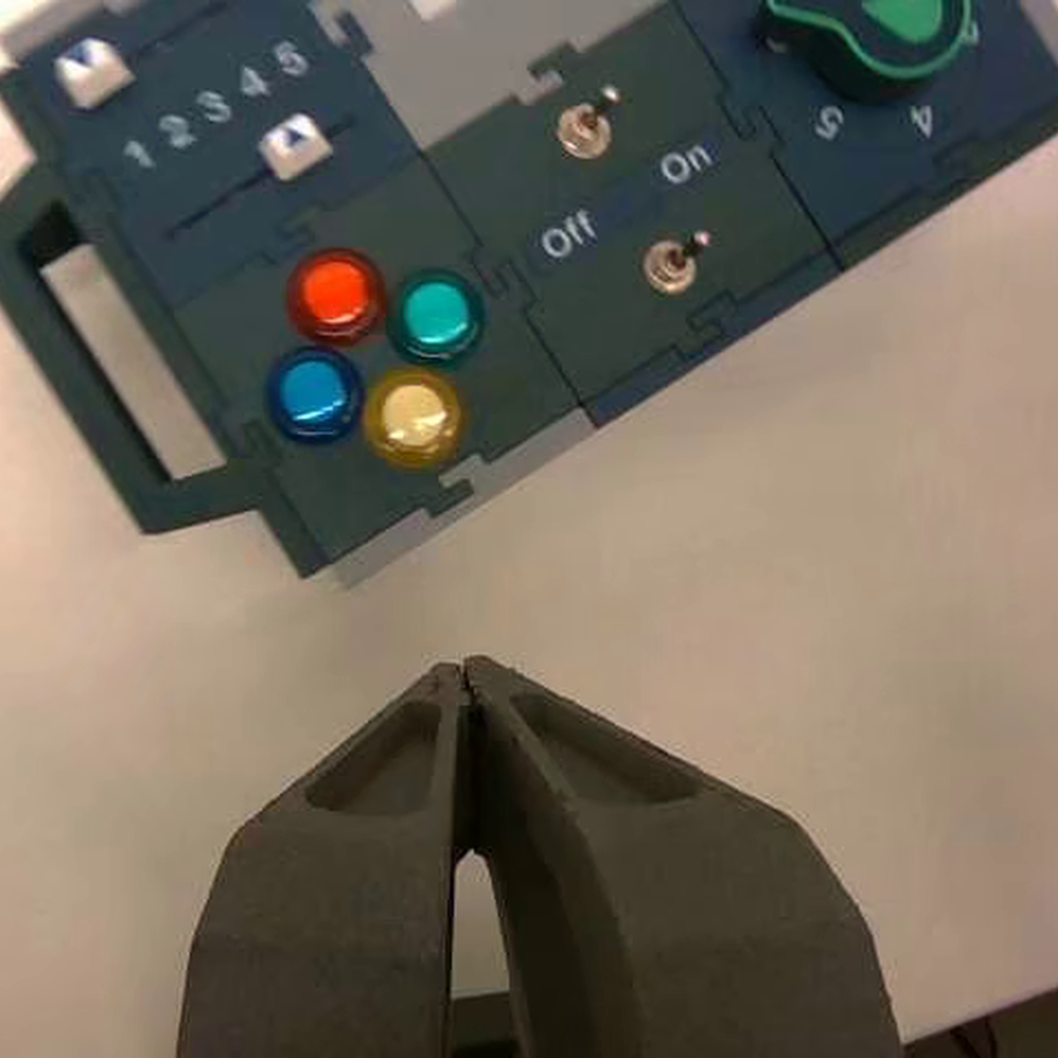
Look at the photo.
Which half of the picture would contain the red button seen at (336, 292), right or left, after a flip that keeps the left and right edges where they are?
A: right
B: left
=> B
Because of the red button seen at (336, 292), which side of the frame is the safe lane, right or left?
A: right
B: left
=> A
